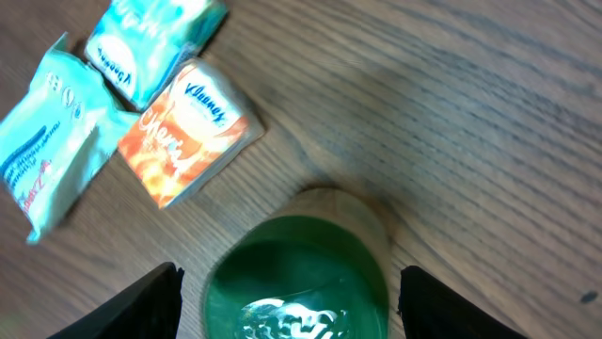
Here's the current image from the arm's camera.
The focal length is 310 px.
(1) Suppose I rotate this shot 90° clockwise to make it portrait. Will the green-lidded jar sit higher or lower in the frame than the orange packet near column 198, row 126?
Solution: lower
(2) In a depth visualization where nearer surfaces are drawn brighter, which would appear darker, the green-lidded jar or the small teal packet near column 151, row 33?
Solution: the small teal packet
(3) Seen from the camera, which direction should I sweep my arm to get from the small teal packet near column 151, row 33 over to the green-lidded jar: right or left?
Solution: right
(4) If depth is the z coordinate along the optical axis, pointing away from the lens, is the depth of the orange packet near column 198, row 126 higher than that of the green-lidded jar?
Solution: yes
